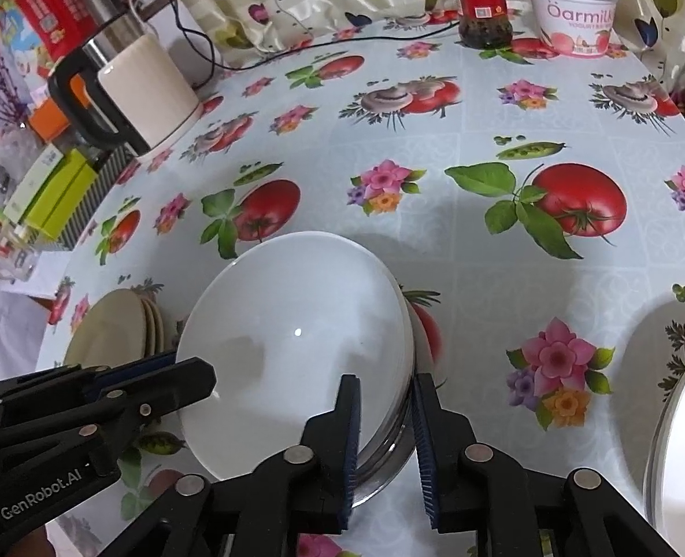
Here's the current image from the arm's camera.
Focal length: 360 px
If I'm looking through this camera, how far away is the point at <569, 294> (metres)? 0.167 metres
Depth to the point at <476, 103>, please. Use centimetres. 27.7 centimetres
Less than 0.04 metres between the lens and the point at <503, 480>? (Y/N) N
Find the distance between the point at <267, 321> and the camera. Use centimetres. 18.4 centimetres
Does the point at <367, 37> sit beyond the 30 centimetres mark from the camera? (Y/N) Y
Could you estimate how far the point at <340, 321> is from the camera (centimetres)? 17.6 centimetres
